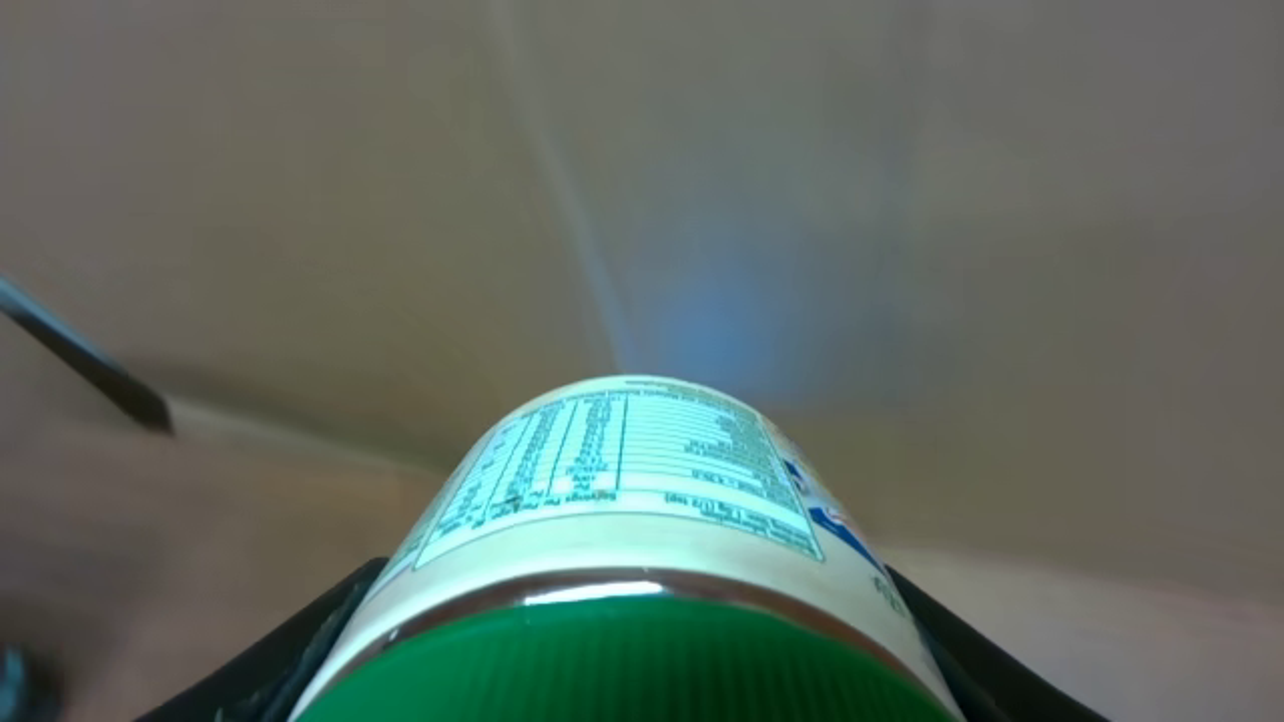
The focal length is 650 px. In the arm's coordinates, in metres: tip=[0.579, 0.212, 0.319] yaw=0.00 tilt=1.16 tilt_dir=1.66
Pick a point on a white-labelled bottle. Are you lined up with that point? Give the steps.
White-labelled bottle: at (632, 500)
Spot straight below the gripper: (634, 596)
Offset right in the image ≈ 0.007 m
Offset up in the image ≈ -0.002 m
Image right, in the arm's axes = (cos(yaw), sin(yaw)) = (cos(0.00), sin(0.00)) = (1.000, 0.000)
Image up, in the arm's axes = (-sin(yaw), cos(yaw)) = (0.000, 1.000)
Move = offset right · image right + offset up · image up = 0.007 · (1.000, 0.000) + (-0.002) · (0.000, 1.000) = (0.007, -0.002) m
Goal = tip + move = (0.579, 0.212) + (0.007, -0.002) = (0.586, 0.210) m
Length of the move = √(0.007² + (-0.002)²) = 0.007 m
Lined up (within 0.02 m)? 0.007 < 0.02, so yes
